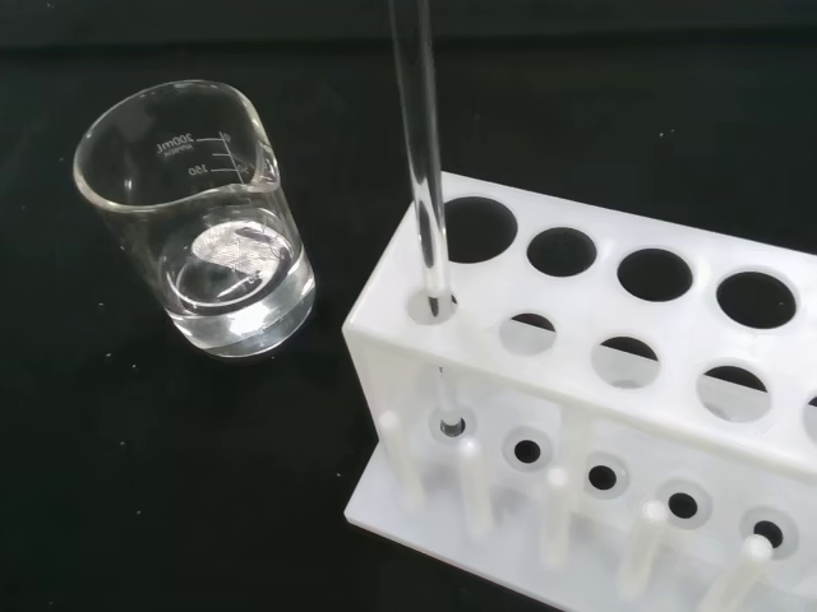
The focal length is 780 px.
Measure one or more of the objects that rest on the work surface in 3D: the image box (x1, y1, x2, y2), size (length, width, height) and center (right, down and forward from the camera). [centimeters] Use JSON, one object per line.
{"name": "clear glass beaker", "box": [73, 80, 315, 358], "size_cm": [6.6, 6.4, 9.9], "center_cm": [-7.9, -3.0, 31.8]}

